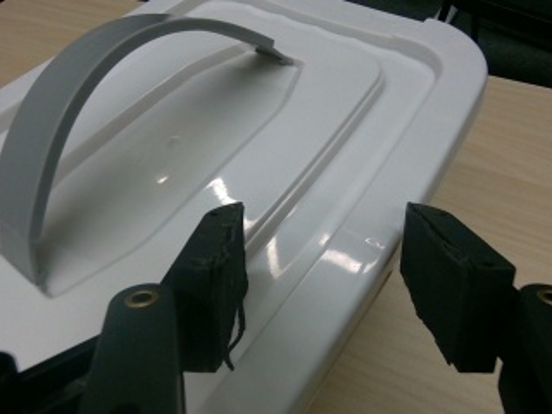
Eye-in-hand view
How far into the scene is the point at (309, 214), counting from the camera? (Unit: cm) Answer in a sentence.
I'd estimate 12 cm.
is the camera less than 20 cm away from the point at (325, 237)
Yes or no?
Yes
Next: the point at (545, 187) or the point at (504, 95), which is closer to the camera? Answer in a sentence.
It's the point at (545, 187).
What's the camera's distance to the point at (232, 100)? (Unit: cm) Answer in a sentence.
It's roughly 17 cm from the lens.
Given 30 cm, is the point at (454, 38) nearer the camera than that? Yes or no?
Yes
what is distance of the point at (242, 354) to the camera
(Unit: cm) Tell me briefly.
8 cm, roughly.
